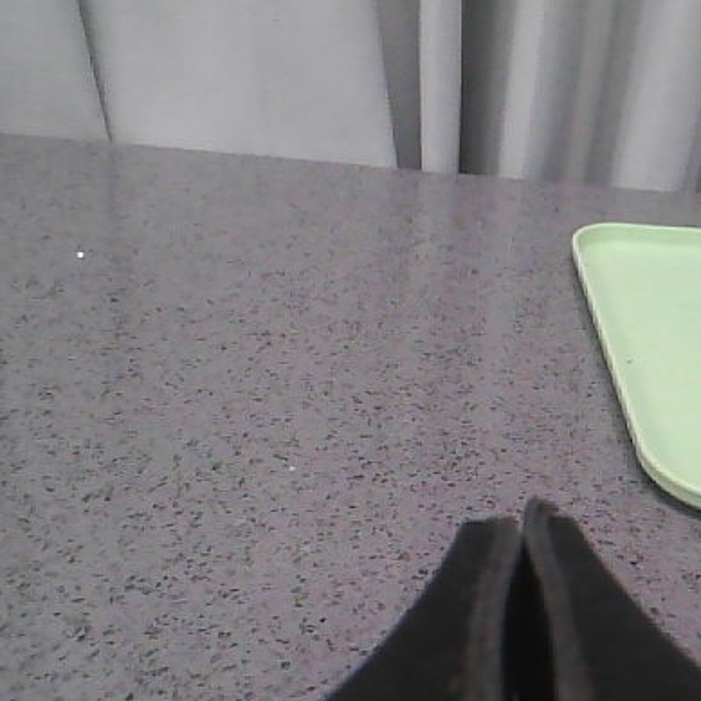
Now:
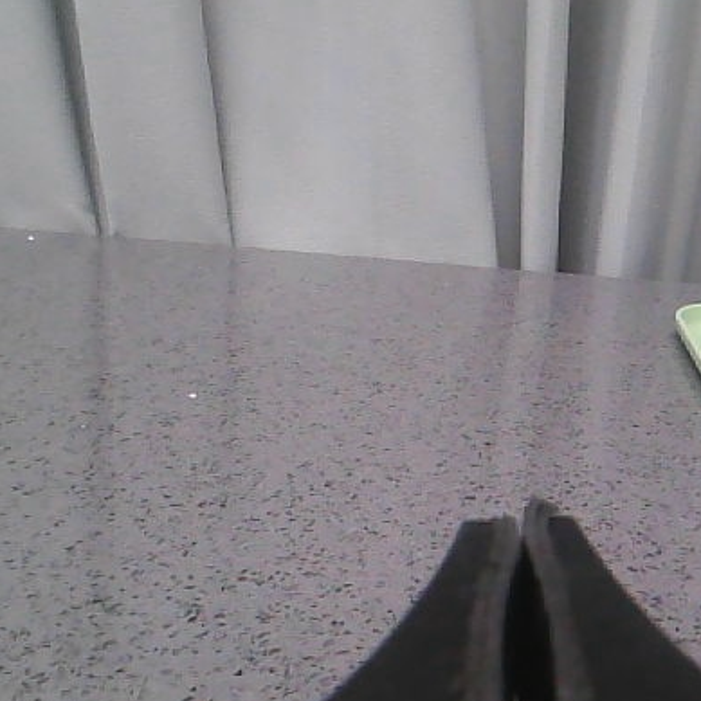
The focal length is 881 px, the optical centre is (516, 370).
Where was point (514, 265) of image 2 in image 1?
[414, 164]
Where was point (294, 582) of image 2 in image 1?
[184, 588]
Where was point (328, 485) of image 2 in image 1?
[215, 468]
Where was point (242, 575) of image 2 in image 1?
[130, 583]
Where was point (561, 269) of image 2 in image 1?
[463, 168]
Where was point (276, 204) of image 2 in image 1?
[153, 98]
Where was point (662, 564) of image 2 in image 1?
hidden
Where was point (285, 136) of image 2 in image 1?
[157, 23]
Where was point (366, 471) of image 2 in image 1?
[254, 448]
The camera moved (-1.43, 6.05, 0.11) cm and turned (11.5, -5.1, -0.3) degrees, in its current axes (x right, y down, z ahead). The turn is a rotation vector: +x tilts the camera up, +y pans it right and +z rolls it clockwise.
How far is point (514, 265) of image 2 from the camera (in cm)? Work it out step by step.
Match in image 1: (414, 164)
Lens distortion: small
With the camera's turn undone = (414, 164) rotated by (-11.5, 5.1, 0.3) degrees = (495, 345)
Disparity in y = 345 − 265 = 80 px
Pixels from centre = 345 − 370 = -25 px
Depth = (focal length × move down − pixels from centre × move ahead) / disparity = (881 × 6.05 − (-25) × 0.11) / 80 = (5330.05 − (-2.75)) / 80 = 5332.8 / 80 = 66.7 cm
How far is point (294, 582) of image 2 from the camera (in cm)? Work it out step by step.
Match in image 1: (184, 588)
Lens distortion: small
With the camera's turn undone = (184, 588) rotated by (-11.5, 5.1, 0.3) degrees = (249, 777)
Disparity in y = 777 − 582 = 195 px
Pixels from centre = 777 − 370 = 407 px
Depth = (focal length × move down − pixels from centre × move ahead) / disparity = (881 × 6.05 − 407 × 0.11) / 195 = (5330.05 − 44.77) / 195 = 5285.28 / 195 = 27.1 cm
